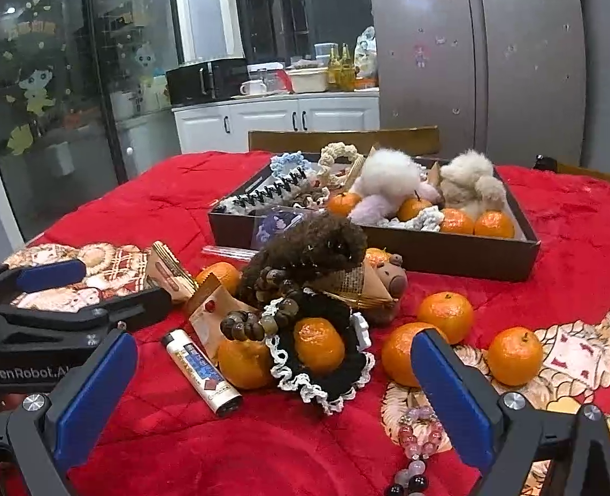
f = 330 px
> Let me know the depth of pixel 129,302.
13.9cm
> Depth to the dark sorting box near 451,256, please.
25.7cm
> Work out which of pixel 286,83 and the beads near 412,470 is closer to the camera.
the beads near 412,470
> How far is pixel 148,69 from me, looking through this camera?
176.4cm
